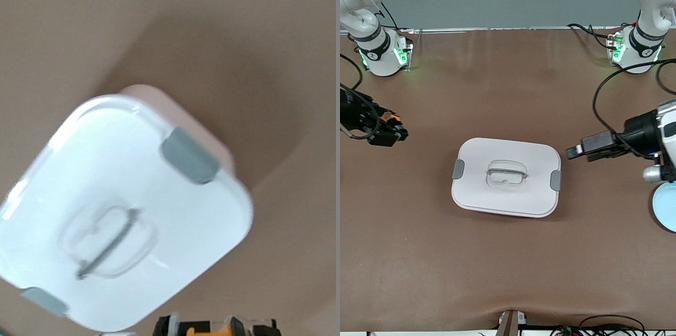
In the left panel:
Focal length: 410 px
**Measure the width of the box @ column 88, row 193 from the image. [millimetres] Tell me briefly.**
Somewhere near 236 mm.

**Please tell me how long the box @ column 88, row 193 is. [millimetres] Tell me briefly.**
About 332 mm, I think.

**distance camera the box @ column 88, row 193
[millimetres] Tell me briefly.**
Around 467 mm.

